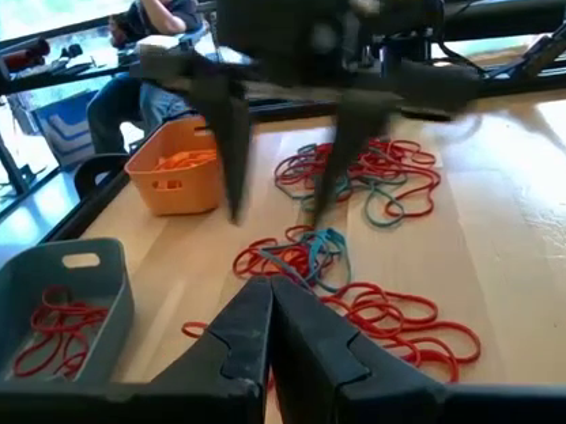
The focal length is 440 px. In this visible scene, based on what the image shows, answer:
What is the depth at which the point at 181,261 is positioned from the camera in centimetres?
39.7

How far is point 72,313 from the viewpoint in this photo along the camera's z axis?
1.136 ft

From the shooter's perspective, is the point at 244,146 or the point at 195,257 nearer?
the point at 244,146

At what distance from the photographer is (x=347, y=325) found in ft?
0.255

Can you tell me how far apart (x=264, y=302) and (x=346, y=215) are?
341 millimetres

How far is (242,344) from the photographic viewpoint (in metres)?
0.068

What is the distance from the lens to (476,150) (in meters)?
0.494

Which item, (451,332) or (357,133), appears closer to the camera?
(357,133)

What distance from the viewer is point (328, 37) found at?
0.747 ft

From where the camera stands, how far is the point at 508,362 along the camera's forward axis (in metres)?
0.265

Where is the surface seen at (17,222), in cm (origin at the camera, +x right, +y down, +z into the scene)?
(-151.7, 5.8, 234.4)

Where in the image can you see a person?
(148, 23)

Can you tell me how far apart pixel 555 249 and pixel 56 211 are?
2523mm

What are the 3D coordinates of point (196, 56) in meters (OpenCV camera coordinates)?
(-0.049, -0.087, 0.244)

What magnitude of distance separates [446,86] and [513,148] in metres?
0.295

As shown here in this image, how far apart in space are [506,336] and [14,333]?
351 millimetres

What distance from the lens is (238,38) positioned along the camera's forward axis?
0.765 ft
